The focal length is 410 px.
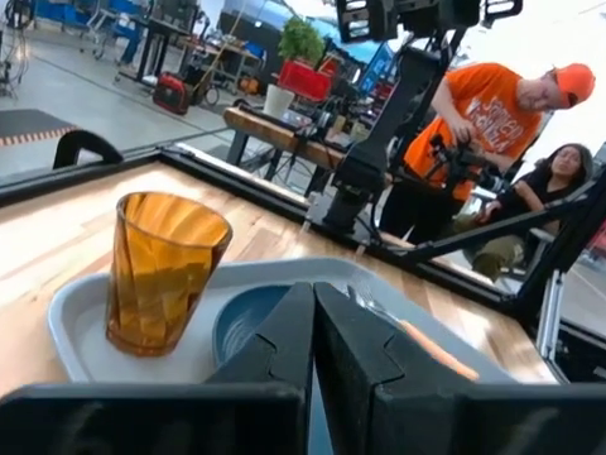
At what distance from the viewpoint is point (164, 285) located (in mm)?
292

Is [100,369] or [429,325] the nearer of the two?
[100,369]

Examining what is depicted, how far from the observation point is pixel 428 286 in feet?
2.43

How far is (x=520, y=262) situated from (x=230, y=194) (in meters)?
2.54

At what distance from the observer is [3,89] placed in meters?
3.45

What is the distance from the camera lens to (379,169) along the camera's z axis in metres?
0.71

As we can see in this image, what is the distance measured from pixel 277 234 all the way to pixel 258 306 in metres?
0.27

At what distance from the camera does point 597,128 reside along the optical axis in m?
4.75

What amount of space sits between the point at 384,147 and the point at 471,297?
1.043ft

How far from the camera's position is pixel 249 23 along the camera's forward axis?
202.75 inches

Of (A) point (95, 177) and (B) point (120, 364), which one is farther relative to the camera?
(A) point (95, 177)

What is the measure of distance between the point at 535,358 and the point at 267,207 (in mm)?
503

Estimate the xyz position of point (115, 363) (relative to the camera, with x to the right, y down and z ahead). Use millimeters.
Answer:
(-146, 105, 307)

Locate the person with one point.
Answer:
(491, 108)

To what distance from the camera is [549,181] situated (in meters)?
2.64

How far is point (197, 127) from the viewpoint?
4982 millimetres

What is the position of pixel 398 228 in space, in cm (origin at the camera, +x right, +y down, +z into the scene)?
(45.9, 0.3, 202.0)
